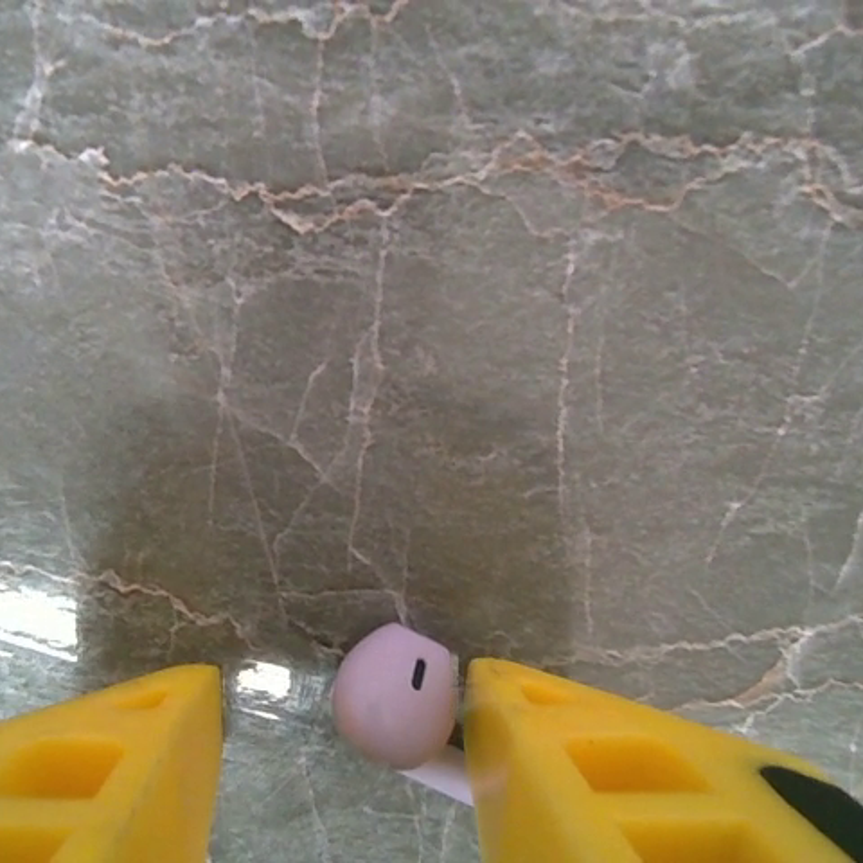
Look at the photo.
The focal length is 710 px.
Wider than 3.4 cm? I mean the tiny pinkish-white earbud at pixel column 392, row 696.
no
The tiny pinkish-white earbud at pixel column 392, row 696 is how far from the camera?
8.3 cm
